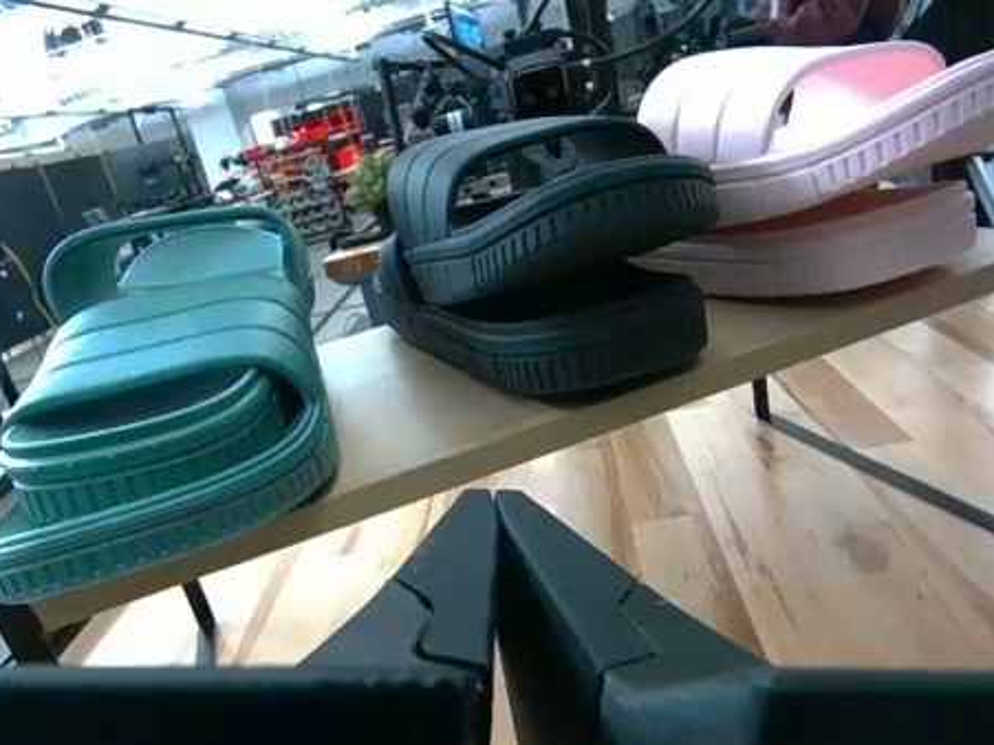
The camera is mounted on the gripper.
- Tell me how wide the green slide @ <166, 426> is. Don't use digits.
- Ten centimetres.
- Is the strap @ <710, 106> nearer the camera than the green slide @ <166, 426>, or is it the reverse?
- The green slide.
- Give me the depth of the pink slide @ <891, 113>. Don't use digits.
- Twenty-one centimetres.
